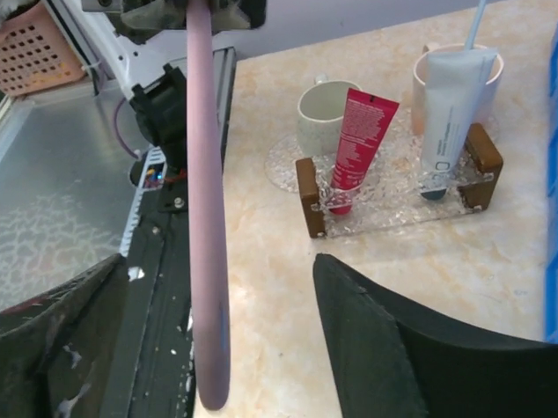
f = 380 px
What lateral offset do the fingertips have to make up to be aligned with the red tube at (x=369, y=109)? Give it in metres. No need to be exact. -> Looks like 0.12 m to the right.
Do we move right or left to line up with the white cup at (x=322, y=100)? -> Pretty sure it's right.
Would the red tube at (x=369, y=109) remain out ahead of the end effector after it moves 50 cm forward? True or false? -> false
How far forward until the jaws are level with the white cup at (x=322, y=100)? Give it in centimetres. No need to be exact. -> Roughly 33 cm.
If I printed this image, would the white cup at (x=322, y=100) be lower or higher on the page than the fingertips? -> The white cup at (x=322, y=100) is higher in the image.
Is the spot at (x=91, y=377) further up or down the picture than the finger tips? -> In the picture, the spot at (x=91, y=377) appears further down.
